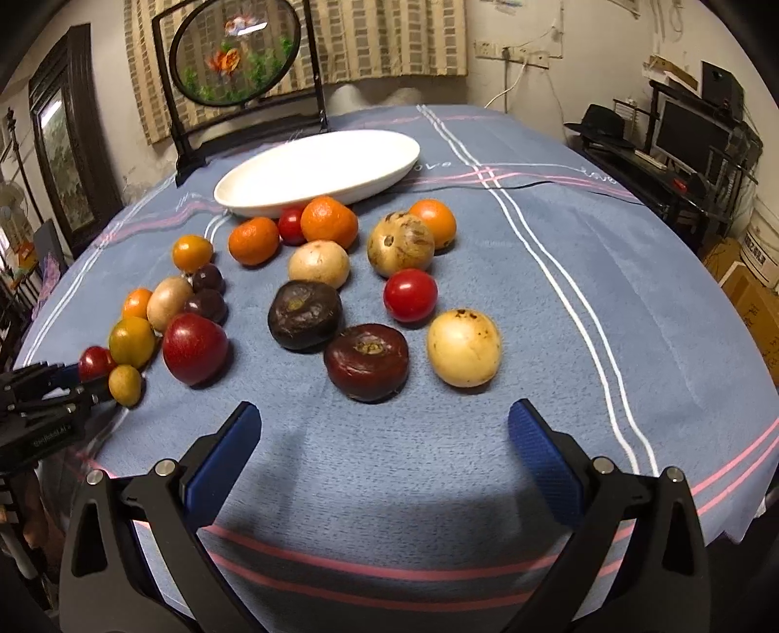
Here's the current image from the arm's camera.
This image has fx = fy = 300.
- I need to know which of the orange near (325, 218) and the dark fruit near (366, 361) is farther from the camera.
= orange
- Any idea how wide the dark fruit near (366, 361) is (millimeters)? Leave out the unit.
= 40
- i wonder if the tomato near (409, 291) is wider than 13 millimetres
Reply YES or NO.
= YES
